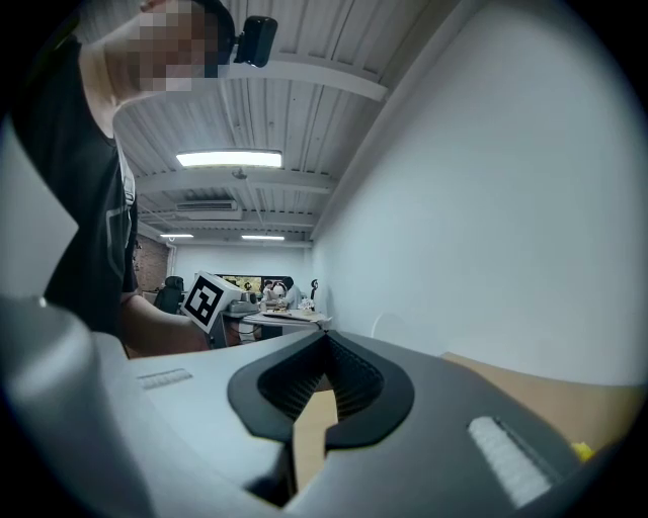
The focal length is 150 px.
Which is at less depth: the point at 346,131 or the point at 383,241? the point at 383,241
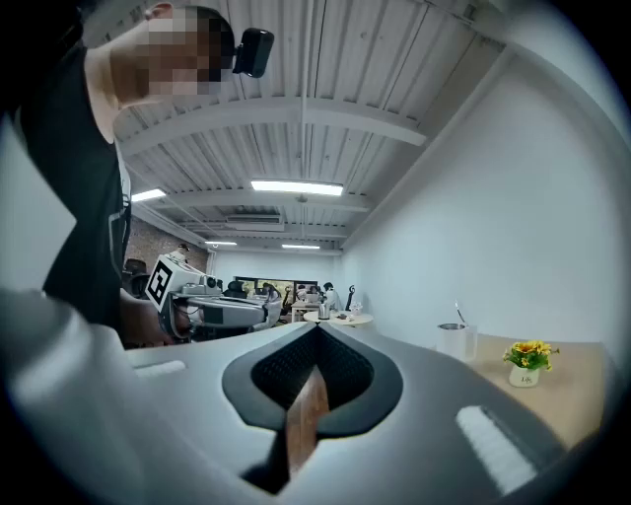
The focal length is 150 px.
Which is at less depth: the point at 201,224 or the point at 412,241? the point at 412,241
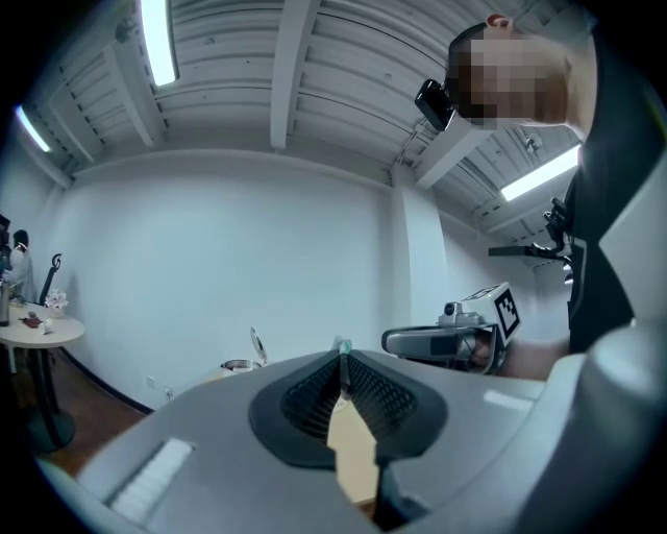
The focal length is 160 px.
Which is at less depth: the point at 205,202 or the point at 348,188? the point at 205,202
